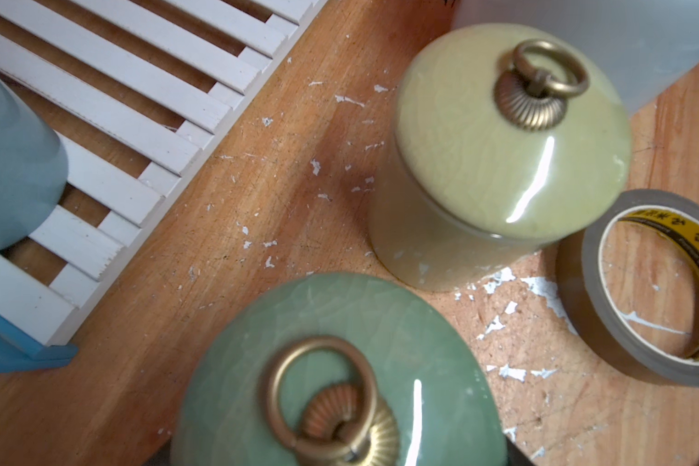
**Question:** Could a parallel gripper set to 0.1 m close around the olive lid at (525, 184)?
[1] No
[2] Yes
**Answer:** 2

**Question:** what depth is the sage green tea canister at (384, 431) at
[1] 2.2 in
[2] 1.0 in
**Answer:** 1

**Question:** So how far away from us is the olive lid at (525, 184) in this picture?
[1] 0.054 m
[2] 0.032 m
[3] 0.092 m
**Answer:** 3

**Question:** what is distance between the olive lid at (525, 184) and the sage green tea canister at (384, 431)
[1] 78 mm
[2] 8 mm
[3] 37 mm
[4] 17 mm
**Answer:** 1

